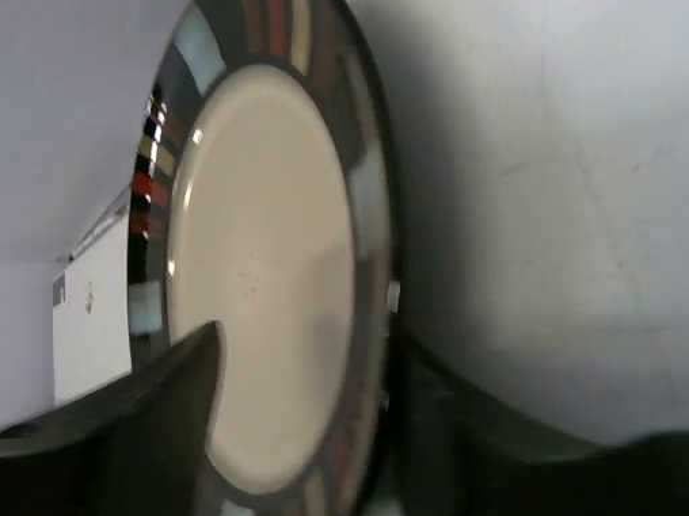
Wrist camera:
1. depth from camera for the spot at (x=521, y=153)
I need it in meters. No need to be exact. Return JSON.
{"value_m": 0.12}
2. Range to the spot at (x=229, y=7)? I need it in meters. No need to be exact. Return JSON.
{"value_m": 0.19}
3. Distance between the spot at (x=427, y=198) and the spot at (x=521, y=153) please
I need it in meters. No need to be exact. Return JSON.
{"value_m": 0.03}
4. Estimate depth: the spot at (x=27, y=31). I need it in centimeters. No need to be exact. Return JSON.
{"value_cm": 24}
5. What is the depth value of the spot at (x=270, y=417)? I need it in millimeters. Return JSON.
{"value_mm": 189}
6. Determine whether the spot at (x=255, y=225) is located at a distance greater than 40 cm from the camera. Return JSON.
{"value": false}
